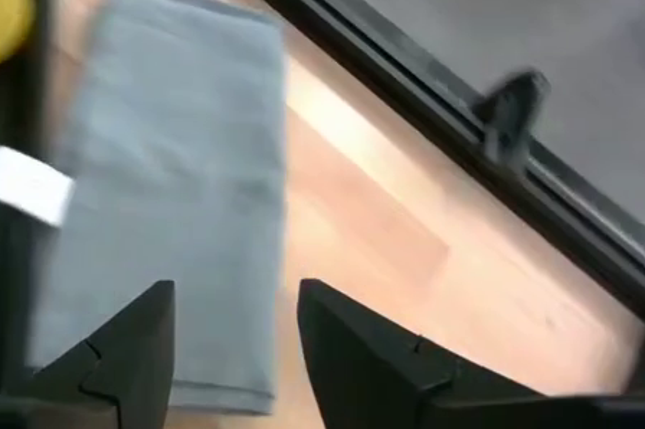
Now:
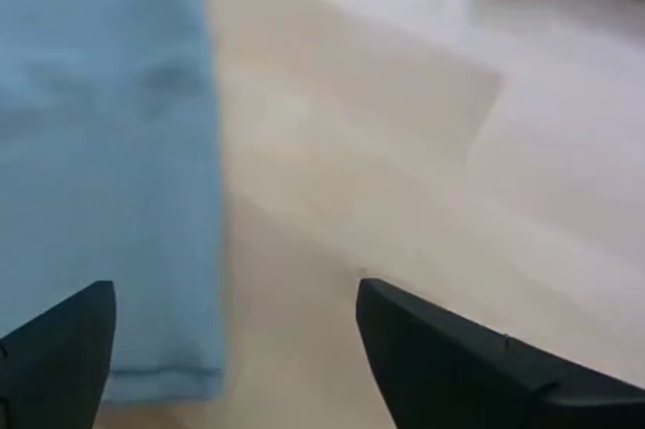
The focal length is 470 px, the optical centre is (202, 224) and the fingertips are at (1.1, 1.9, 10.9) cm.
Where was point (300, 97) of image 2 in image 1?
[336, 230]
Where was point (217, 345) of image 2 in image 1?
[274, 377]
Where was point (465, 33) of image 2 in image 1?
[436, 217]
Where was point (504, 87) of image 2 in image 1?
[450, 256]
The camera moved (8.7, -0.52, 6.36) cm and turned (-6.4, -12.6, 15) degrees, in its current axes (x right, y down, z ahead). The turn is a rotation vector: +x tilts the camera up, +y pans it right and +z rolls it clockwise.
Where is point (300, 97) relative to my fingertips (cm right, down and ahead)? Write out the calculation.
Match in image 1: (336, 230)
Lens distortion: small
With the camera's turn undone = (336, 230) rotated by (6.4, 12.6, -15) degrees = (447, 123)
Parallax in x = 447 - 300 = 147 px
Pixels from centre = 447 - 202 = 245 px
Depth = (focal length * move right - pixels from centre * move ahead) / parallax = (470 * 8.7 - 245 * 6.36) / 147 = (4089 - 1558.2) / 147 = 2530.8 / 147 = 17.2 cm
Right of the camera = (x - centre x) * depth / focal length = (300 - 202) * 17.2 / 470 = 3.6 cm
Down from the camera = (y - centre y) * depth / focal length = (97 - 224) * 17.2 / 470 = -4.6 cm
From the fingertips = (right, down, depth) - fingertips = (3.6, -4.6, 17.2) - (1.1, 1.9, 10.9) = (2.5, -6.5, 6.3) cm
Between the fingers? no
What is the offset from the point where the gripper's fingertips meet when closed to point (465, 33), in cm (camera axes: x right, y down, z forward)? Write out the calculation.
Match in image 1: (436, 217)
Lens distortion: small
With the camera's turn undone = (436, 217) rotated by (6.4, 12.6, -15) degrees = (568, 73)
Parallax in x = 568 - 465 = 103 px
Pixels from centre = 568 - 202 = 366 px
Depth = (focal length * move right - pixels from centre * move ahead) / parallax = (470 * 8.7 - 366 * 6.36) / 103 = (4089 - 2327.76) / 103 = 1761.24 / 103 = 17.1 cm
Right of the camera = (x - centre x) * depth / focal length = (465 - 202) * 17.1 / 470 = 9.6 cm
Down from the camera = (y - centre y) * depth / focal length = (33 - 224) * 17.1 / 470 = -6.9 cm
From the fingertips = (right, down, depth) - fingertips = (9.6, -6.9, 17.1) - (1.1, 1.9, 10.9) = (8.5, -8.8, 6.2) cm
Between the fingers? no
